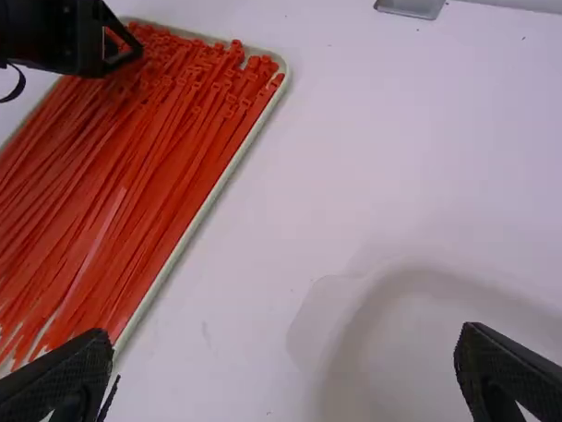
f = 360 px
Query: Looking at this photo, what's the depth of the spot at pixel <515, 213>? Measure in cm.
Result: 25.6
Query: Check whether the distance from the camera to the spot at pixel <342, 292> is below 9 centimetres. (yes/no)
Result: no
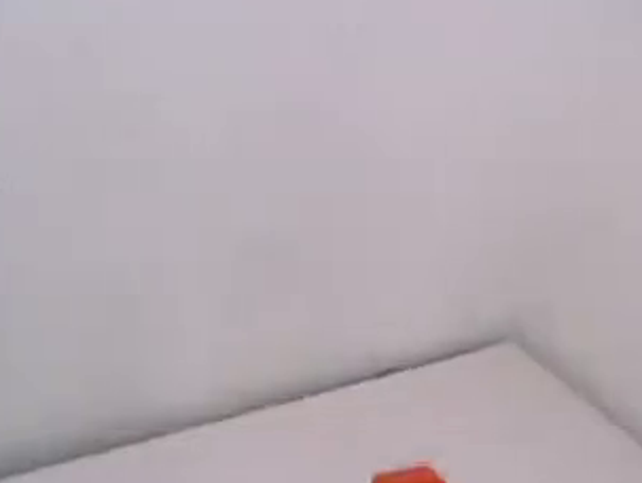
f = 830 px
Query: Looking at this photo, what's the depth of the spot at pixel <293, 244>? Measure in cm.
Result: 65.4
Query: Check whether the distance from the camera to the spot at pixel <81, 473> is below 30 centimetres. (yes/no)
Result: no
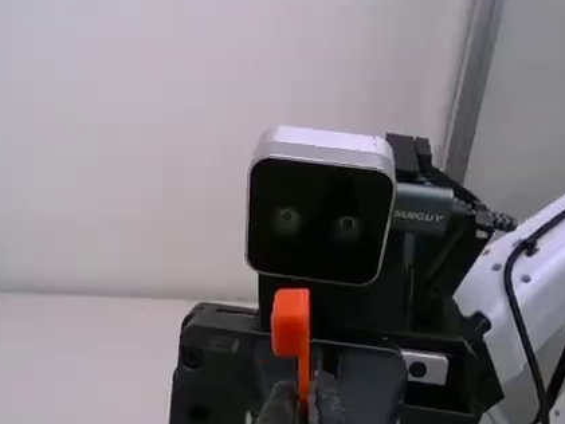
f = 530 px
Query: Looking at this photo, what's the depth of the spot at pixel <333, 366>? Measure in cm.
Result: 16.2
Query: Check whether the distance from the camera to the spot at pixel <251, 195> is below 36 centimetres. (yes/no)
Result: yes
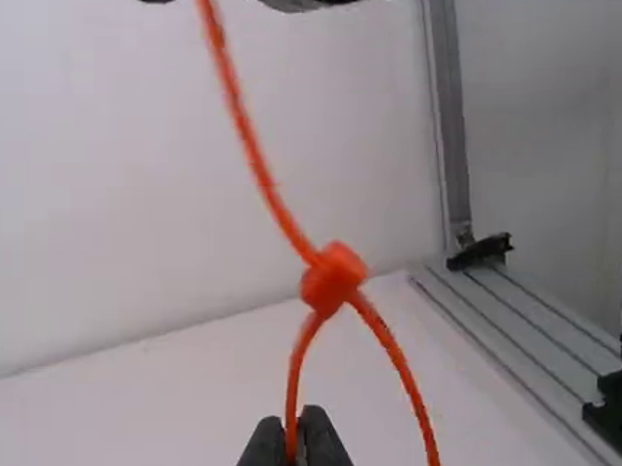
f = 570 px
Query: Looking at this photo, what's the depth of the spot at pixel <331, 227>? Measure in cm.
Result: 93.3
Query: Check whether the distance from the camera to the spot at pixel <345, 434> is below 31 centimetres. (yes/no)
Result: no
